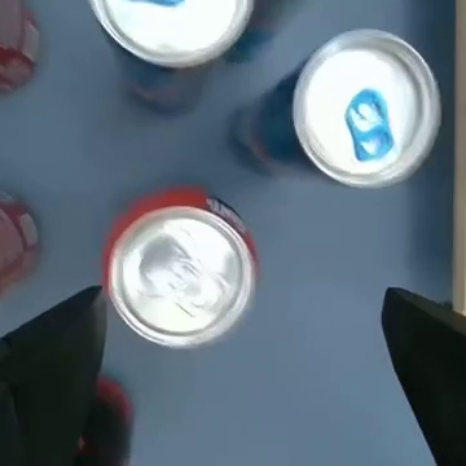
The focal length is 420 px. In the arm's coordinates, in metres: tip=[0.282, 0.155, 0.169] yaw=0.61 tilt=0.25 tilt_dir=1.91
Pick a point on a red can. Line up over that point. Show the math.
Red can: at (181, 273)
Going straight down, the gripper lands at: (230, 268)
Offset right in the picture ≈ -0.019 m
Offset up in the picture ≈ 0.000 m
Picture right, in the arm's axes = (cos(yaw), sin(yaw)) = (cos(0.61), sin(0.61)) = (0.820, 0.573)
Picture up, in the arm's axes = (-sin(yaw), cos(yaw)) = (-0.573, 0.820)
Move = offset right × picture right + offset up × picture up = -0.019 × (0.820, 0.573) + 0.000 × (-0.573, 0.820) = (-0.016, -0.011) m
Goal = tip + move = (0.282, 0.155) + (-0.016, -0.011) = (0.266, 0.144) m
Distance to move = √((-0.016)² + (-0.011)²) = 0.019 m
Lined up before the move (within 0.02 m)? 0.019 < 0.02, so yes
